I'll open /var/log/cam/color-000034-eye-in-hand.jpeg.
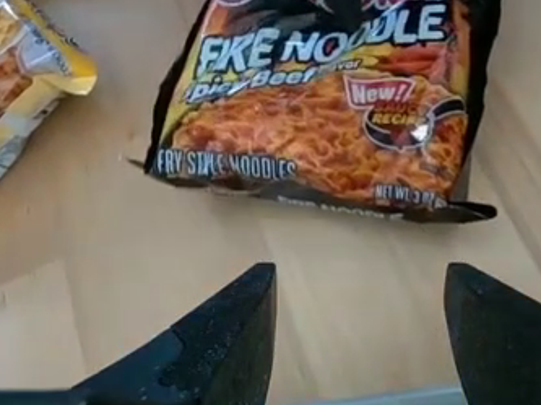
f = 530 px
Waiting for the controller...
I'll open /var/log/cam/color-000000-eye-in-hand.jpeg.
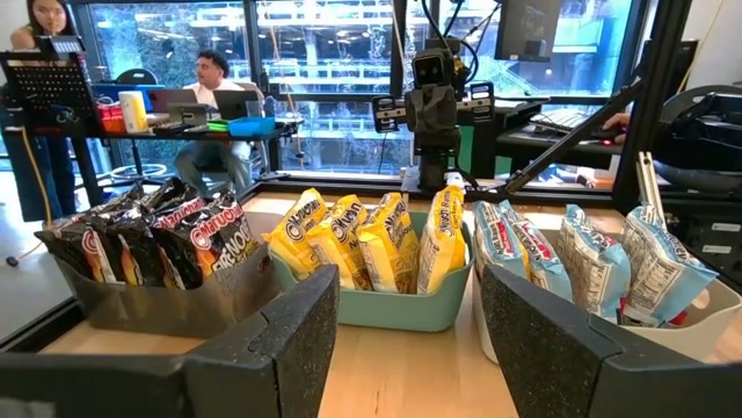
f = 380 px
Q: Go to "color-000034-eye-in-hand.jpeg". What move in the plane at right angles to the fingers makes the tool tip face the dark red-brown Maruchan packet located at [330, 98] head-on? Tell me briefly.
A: I'd say 0.1 inches to the left and 0.8 inches up.
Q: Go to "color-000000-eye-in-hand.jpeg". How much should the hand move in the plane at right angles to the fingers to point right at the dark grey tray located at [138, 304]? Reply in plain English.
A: 9.3 inches to the left and 5.8 inches down, then it's aligned.
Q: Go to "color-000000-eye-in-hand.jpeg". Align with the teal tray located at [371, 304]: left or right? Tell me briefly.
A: Hmm, left.
